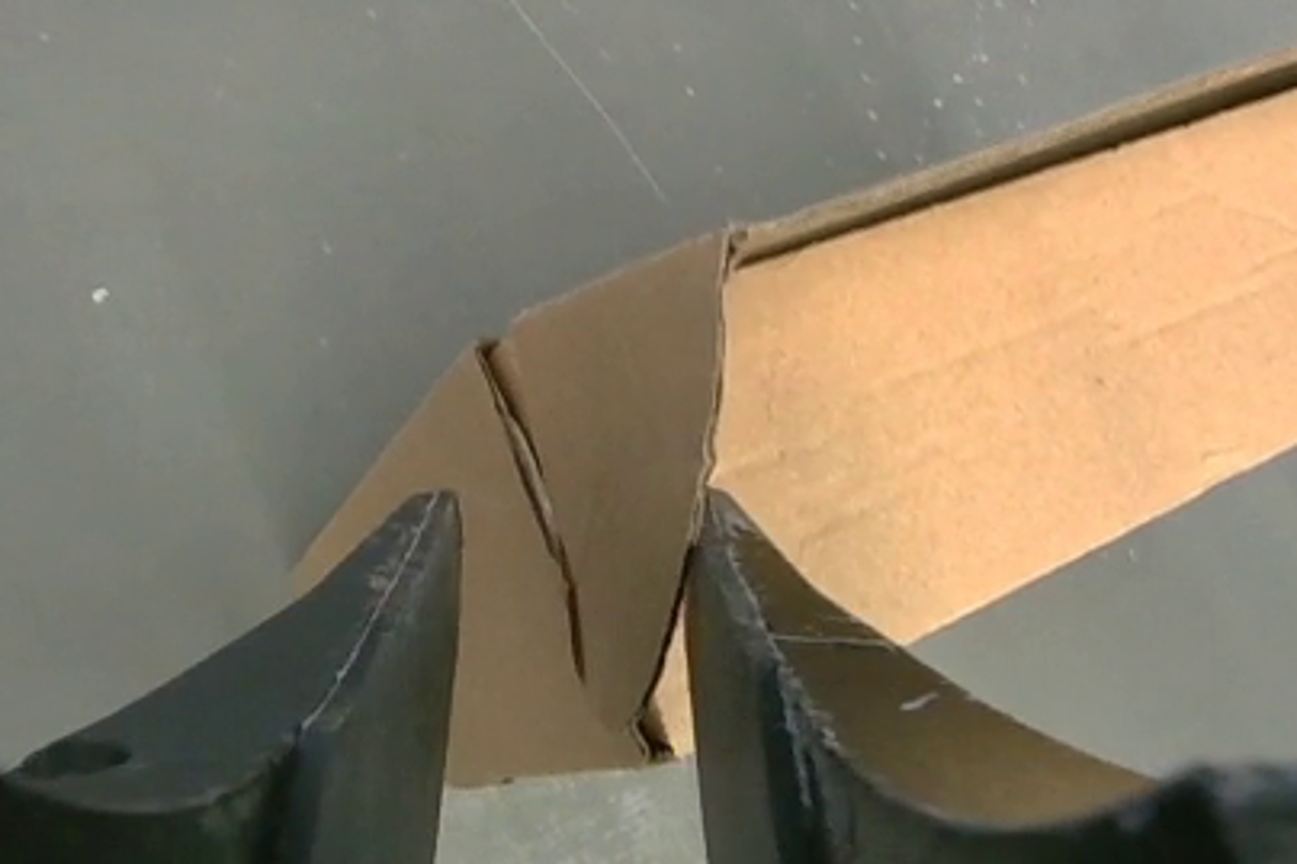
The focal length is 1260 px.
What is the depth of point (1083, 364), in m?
0.201
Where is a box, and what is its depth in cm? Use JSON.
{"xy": [1125, 306], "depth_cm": 20.8}
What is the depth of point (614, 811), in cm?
33.7
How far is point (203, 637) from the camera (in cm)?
31.6
